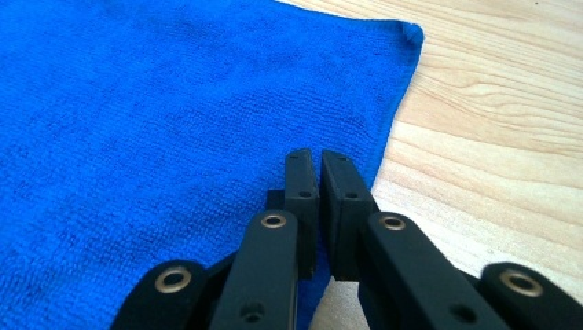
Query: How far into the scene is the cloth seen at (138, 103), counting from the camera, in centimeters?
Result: approx. 12.7 cm
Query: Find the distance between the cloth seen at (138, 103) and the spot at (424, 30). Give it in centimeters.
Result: approx. 15.6 cm
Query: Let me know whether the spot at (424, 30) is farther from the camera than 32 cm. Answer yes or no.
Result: no
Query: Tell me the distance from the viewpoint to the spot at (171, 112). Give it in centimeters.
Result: approx. 12.4 cm
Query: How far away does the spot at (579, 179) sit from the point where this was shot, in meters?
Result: approx. 0.125 m
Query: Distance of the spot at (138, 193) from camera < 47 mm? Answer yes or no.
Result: no
